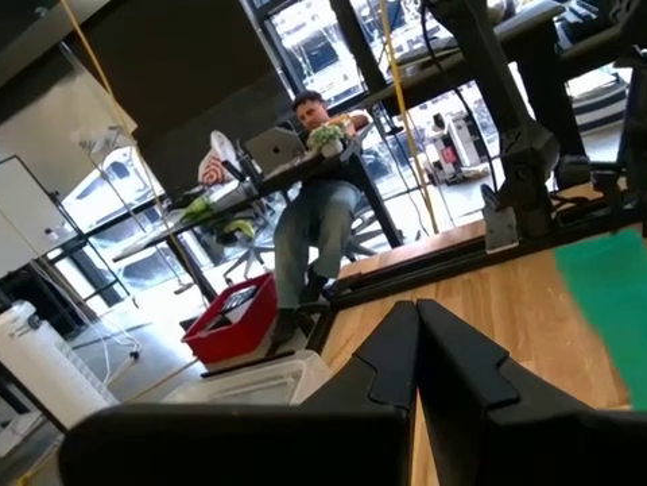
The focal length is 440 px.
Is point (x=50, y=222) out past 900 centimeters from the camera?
Nope.
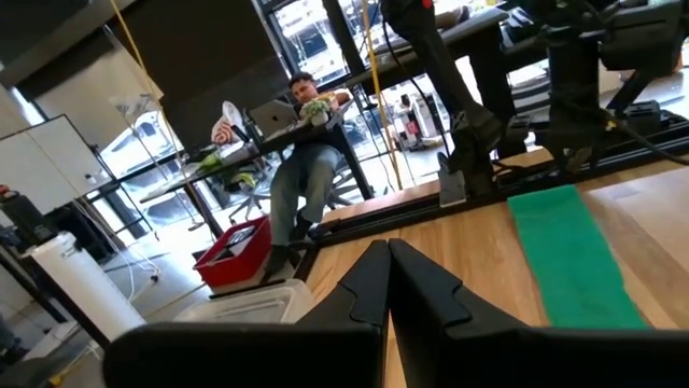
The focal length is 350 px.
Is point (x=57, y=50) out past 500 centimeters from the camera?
Nope.
